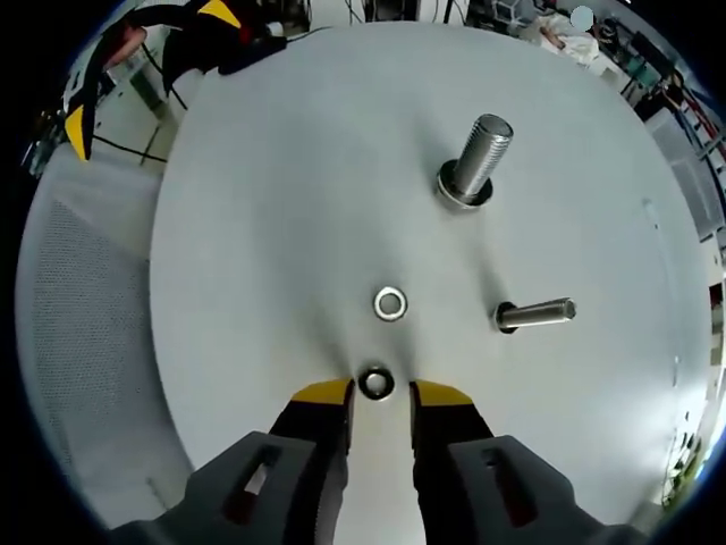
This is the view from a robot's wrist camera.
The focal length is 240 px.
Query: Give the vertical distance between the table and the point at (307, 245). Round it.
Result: 0 cm
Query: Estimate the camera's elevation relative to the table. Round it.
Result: 13 cm
